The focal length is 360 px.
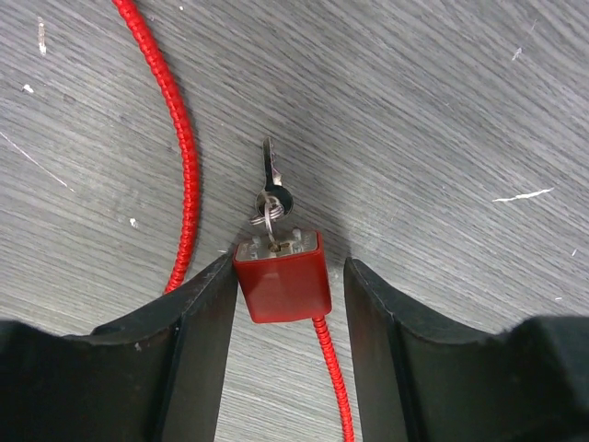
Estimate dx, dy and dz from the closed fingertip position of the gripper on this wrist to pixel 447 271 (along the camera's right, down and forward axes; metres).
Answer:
(0.071, 0.005, 0.011)

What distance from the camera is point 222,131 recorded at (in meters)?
0.131

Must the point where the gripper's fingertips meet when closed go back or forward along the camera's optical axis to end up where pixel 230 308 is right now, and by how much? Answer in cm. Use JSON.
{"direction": "back", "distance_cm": 2.1}

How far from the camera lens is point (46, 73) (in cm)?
11.9

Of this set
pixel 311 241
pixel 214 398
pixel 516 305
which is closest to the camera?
pixel 214 398

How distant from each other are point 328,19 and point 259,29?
2.3cm

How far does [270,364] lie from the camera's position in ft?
0.569

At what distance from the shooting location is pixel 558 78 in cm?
13.2

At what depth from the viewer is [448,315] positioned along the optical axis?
0.557 ft

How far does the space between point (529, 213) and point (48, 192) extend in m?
0.194

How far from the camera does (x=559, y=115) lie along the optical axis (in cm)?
13.7

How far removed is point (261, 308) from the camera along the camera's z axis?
0.457 feet

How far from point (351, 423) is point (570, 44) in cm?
19.4

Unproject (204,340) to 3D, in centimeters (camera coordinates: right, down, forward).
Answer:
(-2.3, 3.0, 9.3)

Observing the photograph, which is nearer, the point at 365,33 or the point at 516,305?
the point at 365,33

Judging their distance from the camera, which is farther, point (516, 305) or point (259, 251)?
point (516, 305)

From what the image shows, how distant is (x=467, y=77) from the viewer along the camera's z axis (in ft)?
0.425

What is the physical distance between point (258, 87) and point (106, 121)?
55mm

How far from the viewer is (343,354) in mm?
174

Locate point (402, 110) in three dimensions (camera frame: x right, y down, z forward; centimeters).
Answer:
(4.0, -4.1, 13.2)

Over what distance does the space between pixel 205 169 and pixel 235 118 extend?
22 mm

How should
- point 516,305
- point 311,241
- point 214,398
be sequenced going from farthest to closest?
point 516,305 > point 311,241 > point 214,398

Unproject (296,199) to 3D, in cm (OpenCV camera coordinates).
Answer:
(0.1, -0.9, 14.2)

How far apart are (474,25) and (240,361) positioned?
16.7 cm

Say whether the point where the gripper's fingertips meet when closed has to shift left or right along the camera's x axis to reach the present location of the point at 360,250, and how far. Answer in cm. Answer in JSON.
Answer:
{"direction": "right", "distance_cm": 3.0}

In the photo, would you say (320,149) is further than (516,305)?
No

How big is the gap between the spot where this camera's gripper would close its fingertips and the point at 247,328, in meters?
0.040
